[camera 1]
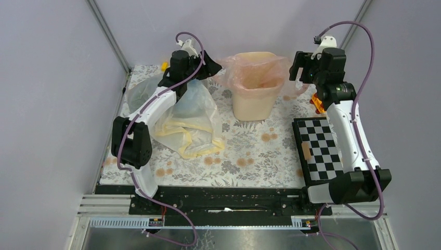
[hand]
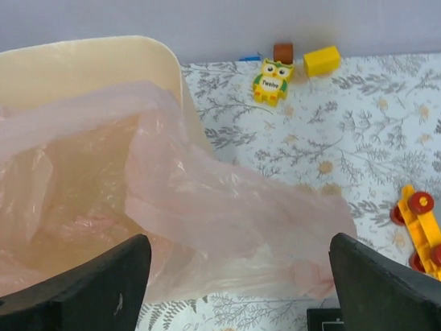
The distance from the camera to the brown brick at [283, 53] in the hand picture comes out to 0.532 meters.
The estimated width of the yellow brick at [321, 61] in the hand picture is 0.038 meters.
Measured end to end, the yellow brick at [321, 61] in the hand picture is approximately 0.056 meters.
